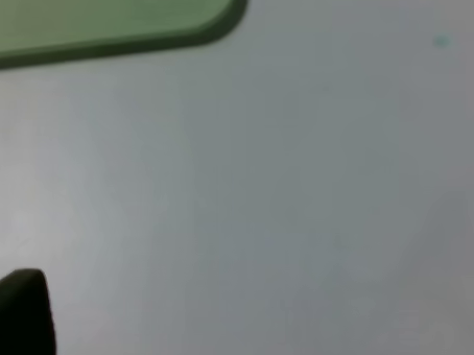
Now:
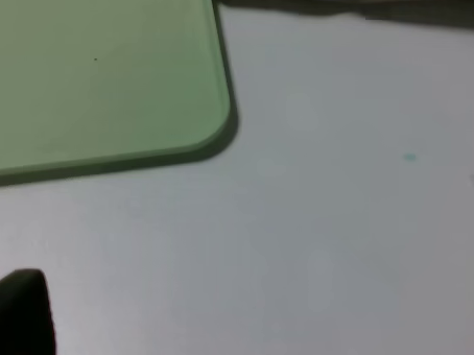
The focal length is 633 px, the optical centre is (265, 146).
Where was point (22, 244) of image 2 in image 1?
[13, 136]
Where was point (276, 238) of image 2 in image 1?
[288, 133]
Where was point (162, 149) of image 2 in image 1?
[162, 32]
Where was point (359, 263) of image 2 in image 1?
[377, 162]
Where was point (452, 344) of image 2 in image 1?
[471, 248]
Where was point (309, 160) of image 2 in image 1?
[327, 44]
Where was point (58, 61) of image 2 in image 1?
out of view
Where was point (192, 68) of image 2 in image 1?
out of view
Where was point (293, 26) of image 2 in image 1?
out of view
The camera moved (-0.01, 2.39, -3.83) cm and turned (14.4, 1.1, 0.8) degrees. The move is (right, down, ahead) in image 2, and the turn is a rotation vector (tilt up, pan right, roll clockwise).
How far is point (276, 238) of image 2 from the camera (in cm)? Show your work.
In image 1: (288, 133)
Lens distortion: small
Corrected for the turn = (288, 133) rotated by (-14.4, -1.1, -0.8) degrees = (277, 294)
Parallax in y = 294 − 238 = 56 px
Pixels from centre = 294 − 146 = 148 px
Depth = (focal length × move down − pixels from centre × move ahead) / parallax = (633 × 2.39 − 148 × (-3.83)) / 56 = (1512.87 − (-566.84)) / 56 = 2079.71 / 56 = 37.1 cm
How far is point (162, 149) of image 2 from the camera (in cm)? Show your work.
In image 1: (162, 32)
Lens distortion: small
Corrected for the turn = (162, 32) rotated by (-14.4, -1.1, -0.8) degrees = (150, 194)
Parallax in y = 194 − 149 = 45 px
Pixels from centre = 194 − 146 = 48 px
Depth = (focal length × move down − pixels from centre × move ahead) / parallax = (633 × 2.39 − 48 × (-3.83)) / 45 = (1512.87 − (-183.84)) / 45 = 1696.71 / 45 = 37.7 cm
